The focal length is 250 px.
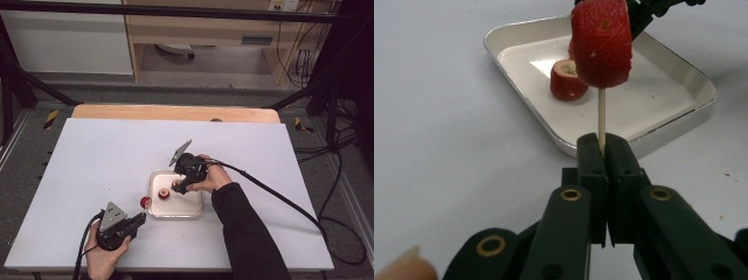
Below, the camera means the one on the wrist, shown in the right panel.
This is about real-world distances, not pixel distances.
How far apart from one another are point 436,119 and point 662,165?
0.489 ft

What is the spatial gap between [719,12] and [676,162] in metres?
0.327

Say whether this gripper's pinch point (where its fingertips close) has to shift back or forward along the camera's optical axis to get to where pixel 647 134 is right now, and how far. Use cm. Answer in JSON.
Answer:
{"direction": "forward", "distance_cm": 4.2}

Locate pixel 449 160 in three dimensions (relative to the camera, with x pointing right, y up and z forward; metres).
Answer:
(-0.064, -0.012, 0.148)

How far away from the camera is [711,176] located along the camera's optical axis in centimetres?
16.2

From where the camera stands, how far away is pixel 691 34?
301 mm

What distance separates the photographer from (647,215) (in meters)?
0.061

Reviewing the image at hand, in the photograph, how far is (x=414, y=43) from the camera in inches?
8.50

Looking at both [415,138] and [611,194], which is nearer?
[611,194]

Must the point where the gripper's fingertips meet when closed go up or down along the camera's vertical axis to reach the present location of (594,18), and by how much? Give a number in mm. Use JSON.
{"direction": "up", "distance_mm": 40}

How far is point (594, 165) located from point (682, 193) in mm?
101

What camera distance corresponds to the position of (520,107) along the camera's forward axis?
182mm

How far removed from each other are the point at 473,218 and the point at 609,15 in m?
0.110

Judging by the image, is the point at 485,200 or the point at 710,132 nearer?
the point at 485,200

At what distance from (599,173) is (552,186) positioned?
7.3 cm

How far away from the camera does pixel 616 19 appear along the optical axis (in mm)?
67

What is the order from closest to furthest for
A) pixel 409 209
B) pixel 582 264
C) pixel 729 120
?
pixel 582 264
pixel 409 209
pixel 729 120

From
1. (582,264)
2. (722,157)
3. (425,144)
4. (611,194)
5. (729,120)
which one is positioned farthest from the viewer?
(729,120)

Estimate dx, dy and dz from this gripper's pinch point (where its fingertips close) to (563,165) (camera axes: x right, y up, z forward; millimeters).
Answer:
(-13, -8, 41)

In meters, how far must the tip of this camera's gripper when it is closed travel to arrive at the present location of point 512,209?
0.053

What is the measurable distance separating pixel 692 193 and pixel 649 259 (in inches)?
4.17

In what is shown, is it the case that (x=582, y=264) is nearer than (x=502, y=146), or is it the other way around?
(x=582, y=264)

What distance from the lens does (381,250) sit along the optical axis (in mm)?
115

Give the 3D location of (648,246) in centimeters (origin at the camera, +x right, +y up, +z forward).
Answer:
(2.3, -2.8, 6.5)

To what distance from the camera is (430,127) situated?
0.530 ft

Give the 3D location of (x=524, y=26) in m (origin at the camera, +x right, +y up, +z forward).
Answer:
(-0.032, 0.100, 0.224)

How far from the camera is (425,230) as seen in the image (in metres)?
0.122
